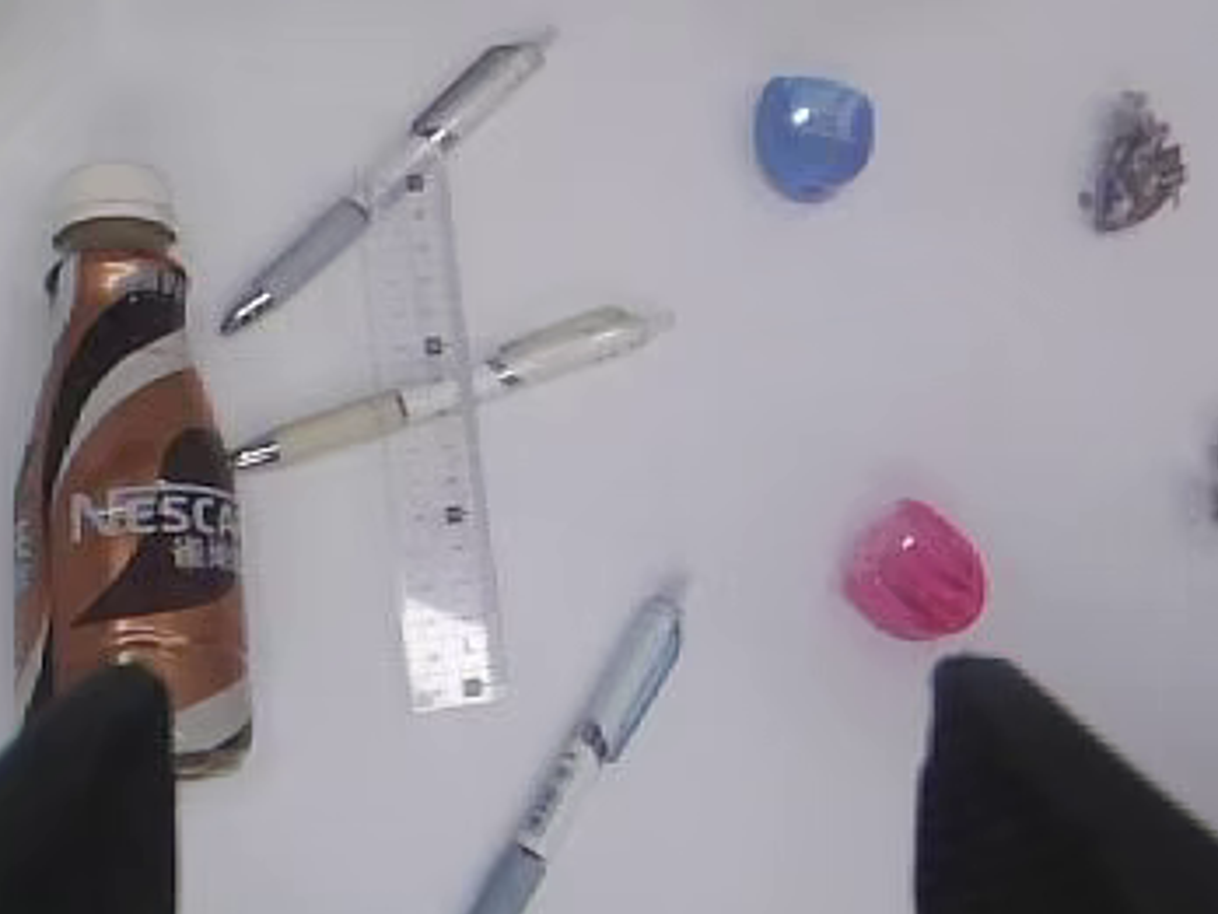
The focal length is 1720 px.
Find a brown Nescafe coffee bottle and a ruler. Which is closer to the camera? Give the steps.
Brown Nescafe coffee bottle: at (124, 509), depth ≈ 42.4 cm
Ruler: at (435, 492), depth ≈ 49.8 cm
Comparison: 42.4 < 49.8
Closer to the camera: brown Nescafe coffee bottle
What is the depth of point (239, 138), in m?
0.520
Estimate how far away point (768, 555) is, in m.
0.527
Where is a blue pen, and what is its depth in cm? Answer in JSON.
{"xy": [645, 653], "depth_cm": 50.0}
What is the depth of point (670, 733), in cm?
50.2
